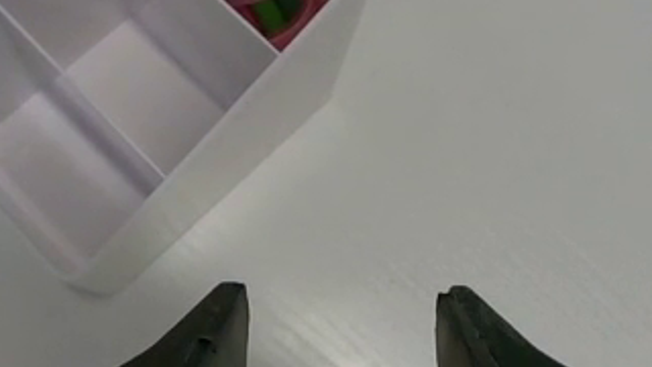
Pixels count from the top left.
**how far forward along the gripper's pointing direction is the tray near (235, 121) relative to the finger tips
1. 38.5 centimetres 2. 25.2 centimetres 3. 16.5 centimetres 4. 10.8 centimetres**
4. 10.8 centimetres

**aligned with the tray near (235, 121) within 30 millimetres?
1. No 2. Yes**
1. No

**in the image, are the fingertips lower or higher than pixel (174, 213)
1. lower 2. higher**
1. lower

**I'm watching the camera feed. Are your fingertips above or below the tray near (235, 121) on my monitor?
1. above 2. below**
2. below

